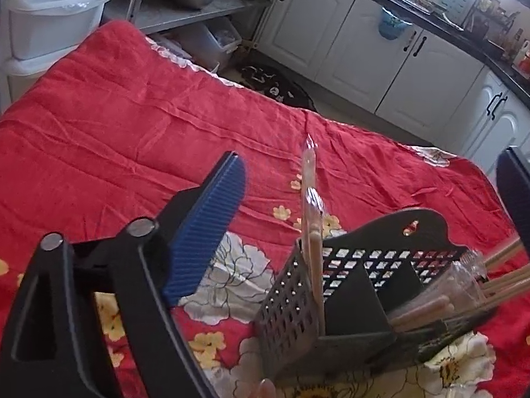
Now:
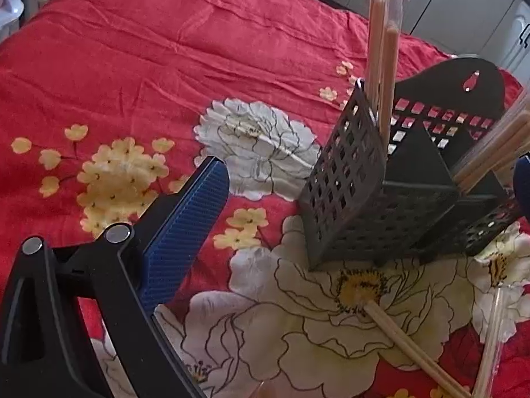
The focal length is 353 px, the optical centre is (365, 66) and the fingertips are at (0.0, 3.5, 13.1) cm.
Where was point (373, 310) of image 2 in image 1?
out of view
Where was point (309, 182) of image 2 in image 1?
[263, 307]
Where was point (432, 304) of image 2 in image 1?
out of view
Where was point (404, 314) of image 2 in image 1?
out of view
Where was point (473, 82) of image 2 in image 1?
[413, 228]
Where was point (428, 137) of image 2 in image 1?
[369, 277]
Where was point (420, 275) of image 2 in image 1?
[370, 386]
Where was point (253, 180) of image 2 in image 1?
[211, 306]
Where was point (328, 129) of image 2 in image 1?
[281, 254]
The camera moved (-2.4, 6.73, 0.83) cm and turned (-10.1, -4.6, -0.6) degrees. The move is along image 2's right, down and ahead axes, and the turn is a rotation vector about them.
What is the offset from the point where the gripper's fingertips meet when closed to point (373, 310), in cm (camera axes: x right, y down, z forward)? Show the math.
In image 1: out of view, so can't triangulate
Depth by eye ≈ 20.1 cm
Right of the camera ≈ 0.5 cm
Down from the camera ≈ 16.9 cm
From the fingertips = (right, down, depth) - fingertips = (0.5, 16.9, 20.1) - (0.0, 3.5, 13.1) = (0.5, 13.4, 7.0) cm
Between the fingers? no
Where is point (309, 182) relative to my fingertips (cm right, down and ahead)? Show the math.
In image 1: (263, 307)
Lens distortion: too large to triangulate
Depth by eye ≈ 25.9 cm
Right of the camera ≈ -4.4 cm
Down from the camera ≈ 9.0 cm
From the fingertips = (right, down, depth) - fingertips = (-4.4, 9.0, 25.9) - (0.0, 3.5, 13.1) = (-4.4, 5.5, 12.8) cm
Between the fingers? no
